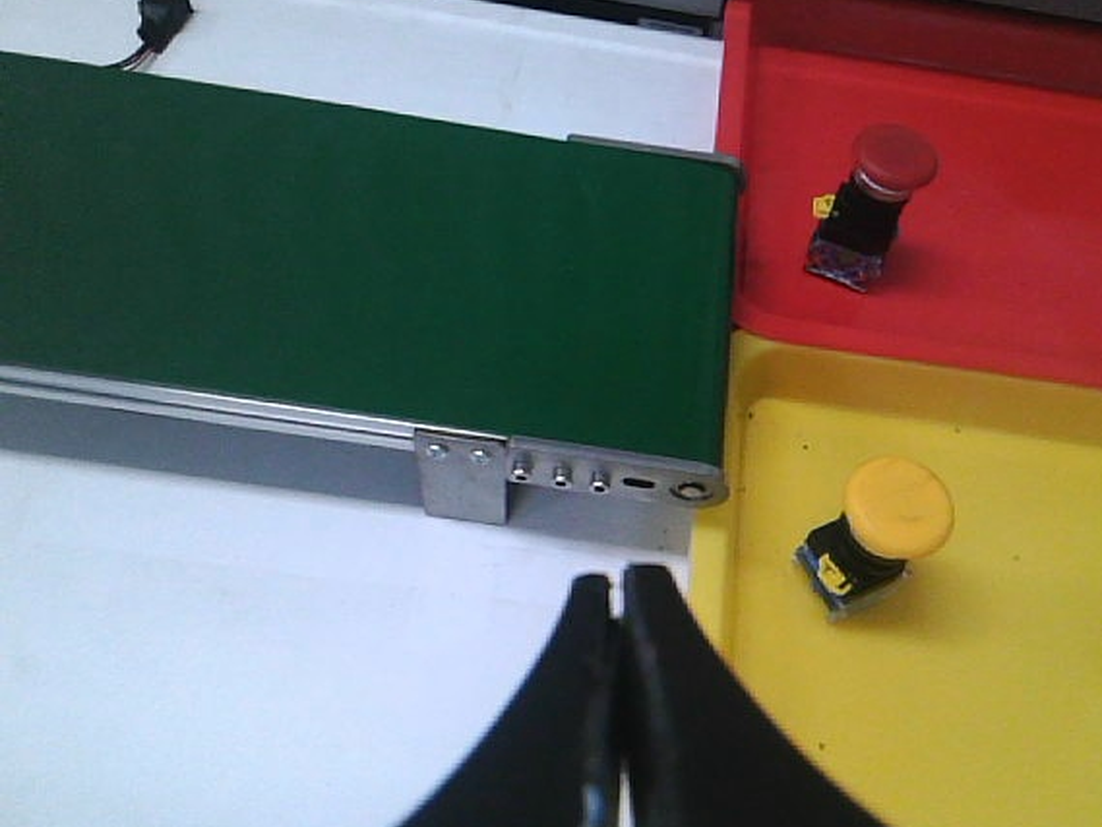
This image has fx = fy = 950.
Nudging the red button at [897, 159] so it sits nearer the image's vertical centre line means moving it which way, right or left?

Left

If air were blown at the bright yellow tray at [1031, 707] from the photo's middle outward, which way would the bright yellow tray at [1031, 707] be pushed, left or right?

Right

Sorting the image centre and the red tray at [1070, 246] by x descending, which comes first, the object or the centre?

The object

